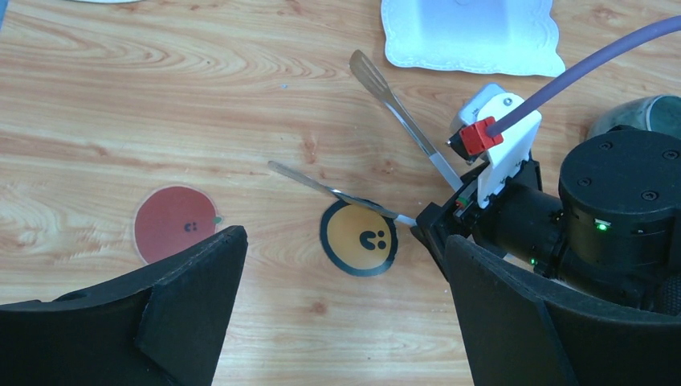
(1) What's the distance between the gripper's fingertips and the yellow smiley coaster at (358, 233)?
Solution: About 23.3cm
